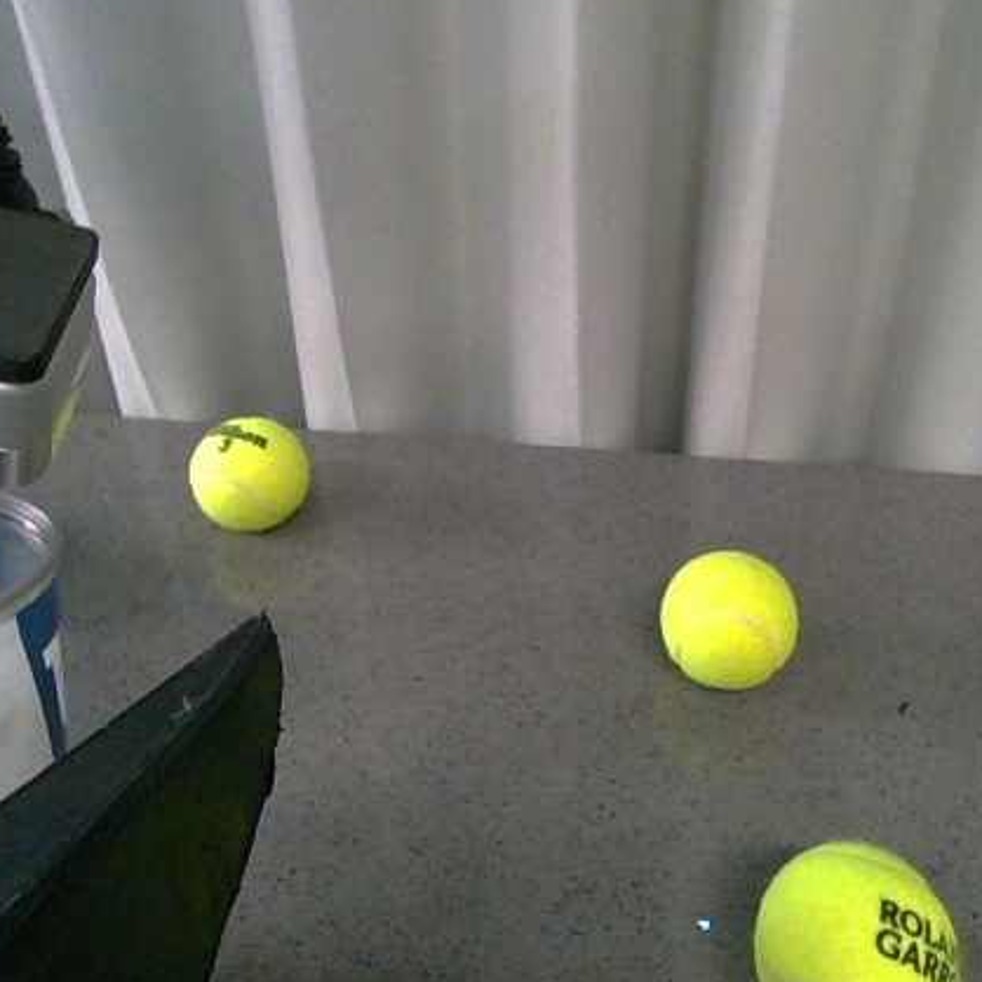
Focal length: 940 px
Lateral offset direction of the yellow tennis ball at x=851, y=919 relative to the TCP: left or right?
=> right
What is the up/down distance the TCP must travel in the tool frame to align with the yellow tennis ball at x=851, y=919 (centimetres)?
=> down by 21.1 cm
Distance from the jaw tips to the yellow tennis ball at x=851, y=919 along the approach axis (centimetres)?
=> 10.4 cm
